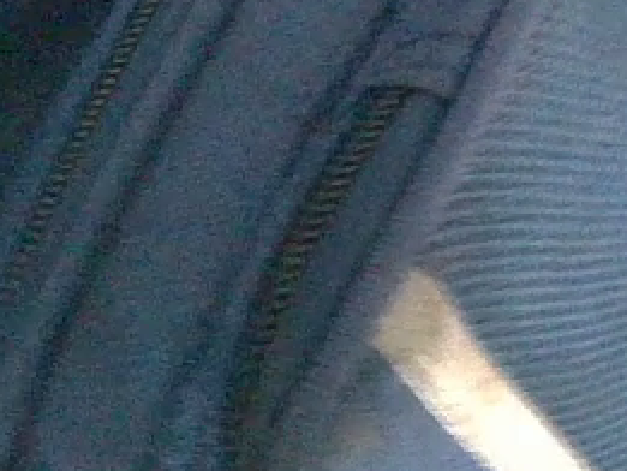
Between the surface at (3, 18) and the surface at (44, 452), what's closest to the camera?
surface at (44, 452)
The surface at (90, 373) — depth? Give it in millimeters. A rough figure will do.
110
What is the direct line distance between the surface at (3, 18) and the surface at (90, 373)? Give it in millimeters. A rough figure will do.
79
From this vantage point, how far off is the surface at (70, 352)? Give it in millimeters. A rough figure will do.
110
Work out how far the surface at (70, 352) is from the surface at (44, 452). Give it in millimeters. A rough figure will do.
12
